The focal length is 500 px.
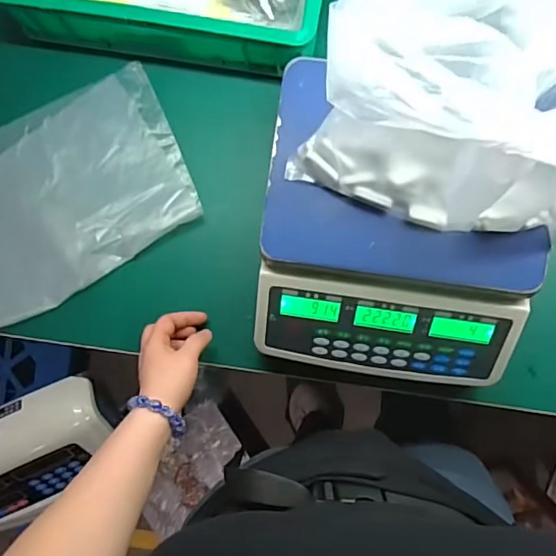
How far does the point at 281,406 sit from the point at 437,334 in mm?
813

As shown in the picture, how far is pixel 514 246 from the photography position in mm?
448

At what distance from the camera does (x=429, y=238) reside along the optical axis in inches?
17.89

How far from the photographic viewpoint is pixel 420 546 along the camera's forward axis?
0.329 meters

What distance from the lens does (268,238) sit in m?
0.466

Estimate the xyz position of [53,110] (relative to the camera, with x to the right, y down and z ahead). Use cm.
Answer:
(-26.2, -19.1, 61.5)

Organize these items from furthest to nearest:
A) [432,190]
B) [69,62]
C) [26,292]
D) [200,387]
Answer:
1. [200,387]
2. [69,62]
3. [26,292]
4. [432,190]

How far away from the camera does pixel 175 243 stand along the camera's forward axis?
22.88 inches

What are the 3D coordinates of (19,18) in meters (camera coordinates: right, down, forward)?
(-0.284, -0.280, 0.593)

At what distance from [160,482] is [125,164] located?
2.811 ft

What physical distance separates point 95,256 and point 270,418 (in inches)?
30.08

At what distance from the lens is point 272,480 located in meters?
0.376

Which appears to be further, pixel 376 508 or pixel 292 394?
pixel 292 394

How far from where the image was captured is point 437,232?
45.2 centimetres

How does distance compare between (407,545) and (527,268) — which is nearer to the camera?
(407,545)

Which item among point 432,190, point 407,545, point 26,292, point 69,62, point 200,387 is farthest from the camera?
point 200,387

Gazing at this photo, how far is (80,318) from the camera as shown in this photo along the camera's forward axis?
1.875ft

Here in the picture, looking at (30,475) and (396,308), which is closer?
(396,308)

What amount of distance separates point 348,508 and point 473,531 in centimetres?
8.6

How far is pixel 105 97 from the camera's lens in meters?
0.609

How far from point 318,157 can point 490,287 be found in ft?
0.632

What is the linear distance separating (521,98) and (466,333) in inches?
9.78

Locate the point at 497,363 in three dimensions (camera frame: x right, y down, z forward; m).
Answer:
(0.214, 0.085, 0.488)
